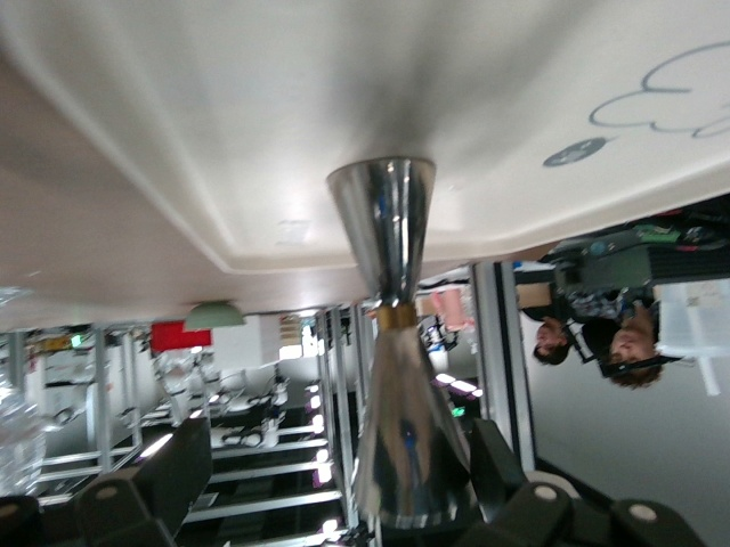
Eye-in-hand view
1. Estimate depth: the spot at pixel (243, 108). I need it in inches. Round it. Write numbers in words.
four inches
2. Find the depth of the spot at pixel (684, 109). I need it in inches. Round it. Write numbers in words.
five inches
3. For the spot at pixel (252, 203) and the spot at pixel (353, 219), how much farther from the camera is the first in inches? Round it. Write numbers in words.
one inch
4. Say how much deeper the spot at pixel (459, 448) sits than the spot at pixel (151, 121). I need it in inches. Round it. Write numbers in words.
two inches
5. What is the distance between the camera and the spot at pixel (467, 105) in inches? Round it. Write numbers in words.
four inches
